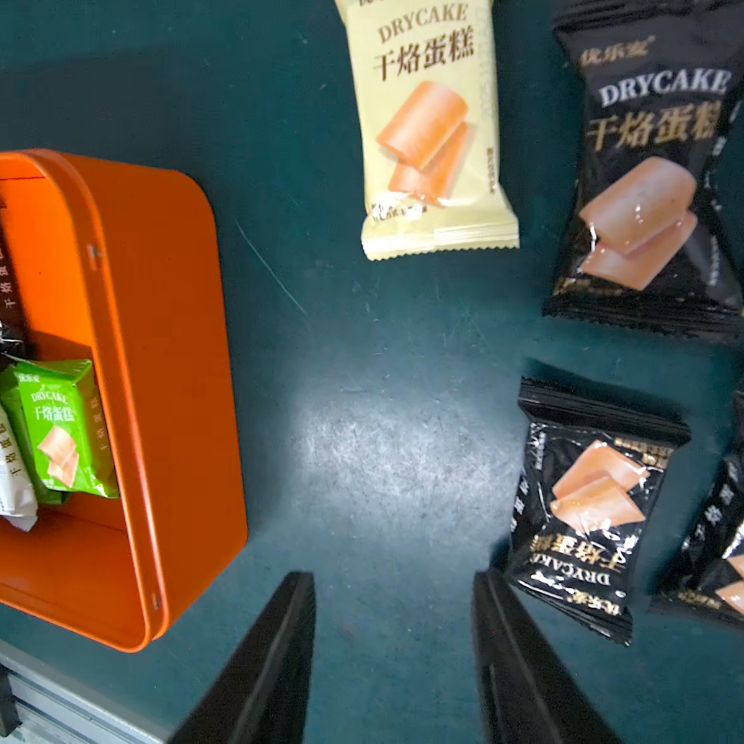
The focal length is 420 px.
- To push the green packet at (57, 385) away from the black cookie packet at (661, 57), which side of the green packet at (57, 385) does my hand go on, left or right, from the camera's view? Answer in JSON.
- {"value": "right"}
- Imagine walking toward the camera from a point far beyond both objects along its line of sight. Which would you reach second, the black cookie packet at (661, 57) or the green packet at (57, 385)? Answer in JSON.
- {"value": "the black cookie packet"}
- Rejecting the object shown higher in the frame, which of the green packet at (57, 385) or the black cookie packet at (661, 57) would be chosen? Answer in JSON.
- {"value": "the green packet"}
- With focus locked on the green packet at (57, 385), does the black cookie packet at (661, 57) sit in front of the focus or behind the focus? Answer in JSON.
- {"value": "in front of the focus"}
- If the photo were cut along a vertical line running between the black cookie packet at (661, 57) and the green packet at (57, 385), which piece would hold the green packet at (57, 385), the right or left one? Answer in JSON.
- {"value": "left"}
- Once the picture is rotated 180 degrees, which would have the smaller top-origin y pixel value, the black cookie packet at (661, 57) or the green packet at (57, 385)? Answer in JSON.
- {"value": "the green packet"}
